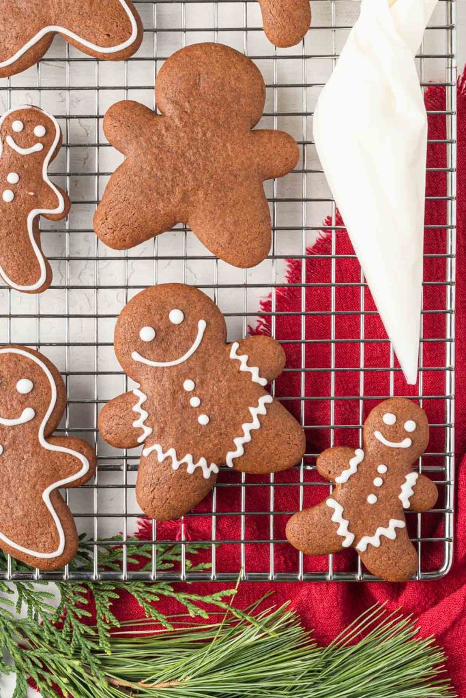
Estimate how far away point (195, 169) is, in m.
0.645
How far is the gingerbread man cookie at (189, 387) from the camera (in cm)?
64.4
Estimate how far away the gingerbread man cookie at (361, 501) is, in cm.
64.7
